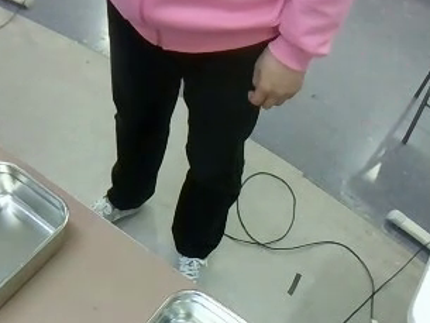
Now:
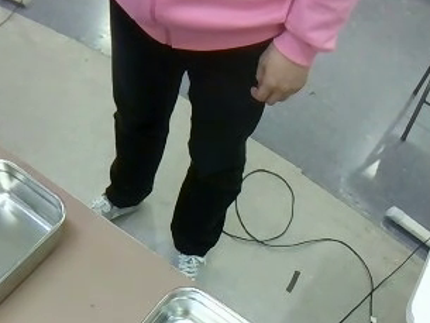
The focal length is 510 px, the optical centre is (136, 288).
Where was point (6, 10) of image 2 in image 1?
[8, 12]
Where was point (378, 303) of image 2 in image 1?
[379, 306]
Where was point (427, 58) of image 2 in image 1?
[429, 61]
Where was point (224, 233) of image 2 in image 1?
[226, 236]
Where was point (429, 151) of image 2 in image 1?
[429, 154]
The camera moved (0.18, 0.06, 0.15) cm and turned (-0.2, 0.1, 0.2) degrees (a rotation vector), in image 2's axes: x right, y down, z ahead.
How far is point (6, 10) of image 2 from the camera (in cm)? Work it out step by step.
Same point in image 1: (8, 12)
Lens distortion: too large to triangulate
Estimated depth ≈ 221.0 cm
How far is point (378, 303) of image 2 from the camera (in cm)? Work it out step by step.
Same point in image 1: (379, 306)
Lens distortion: too large to triangulate
Estimated depth ≈ 162.5 cm
